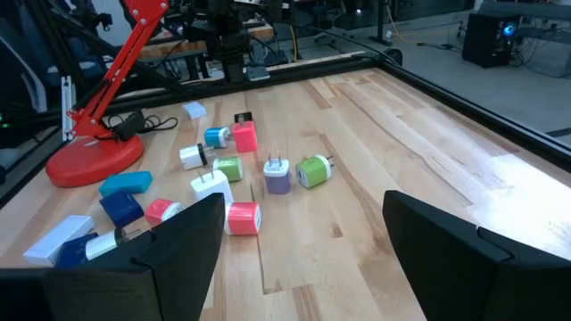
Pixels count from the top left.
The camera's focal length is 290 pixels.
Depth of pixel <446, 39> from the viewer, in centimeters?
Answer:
Pixel <446, 39> sits 363.5 cm from the camera.
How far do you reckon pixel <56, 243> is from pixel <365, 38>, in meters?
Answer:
From pixel <56, 243> to pixel <365, 38> it is 4.265 m.
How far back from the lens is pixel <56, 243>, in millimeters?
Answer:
From the lens, pixel <56, 243> is about 318 mm away.
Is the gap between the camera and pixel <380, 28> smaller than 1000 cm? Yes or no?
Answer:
Yes
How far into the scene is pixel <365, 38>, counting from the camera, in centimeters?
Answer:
Relative to the camera, pixel <365, 38> sits at a depth of 397.5 cm.
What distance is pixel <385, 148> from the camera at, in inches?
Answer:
The estimated depth of pixel <385, 148> from the camera is 16.6 in.
